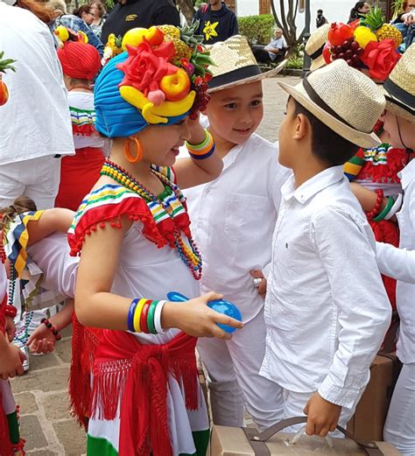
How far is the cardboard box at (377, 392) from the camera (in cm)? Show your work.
Edges: (384, 353), (363, 440)
Real size ≈ 37.2 cm
Size in the image = √((384 − 363)² + (440 − 353)²) = 89 px
Focal length ≈ 650 px
Distance from the camera = focal length × real size ÷ size in the image = 650 × 37.2 ÷ 89 = 271.7 cm
